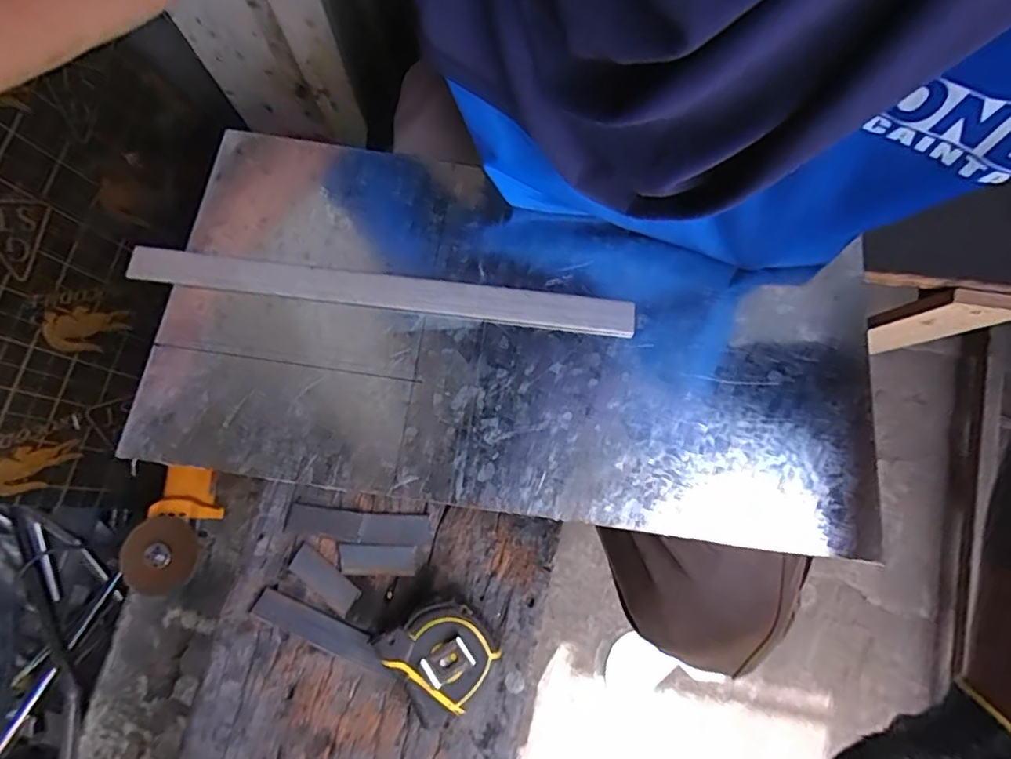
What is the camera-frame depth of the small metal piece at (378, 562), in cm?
45.1
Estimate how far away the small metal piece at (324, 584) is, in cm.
44.4
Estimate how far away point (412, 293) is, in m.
0.400
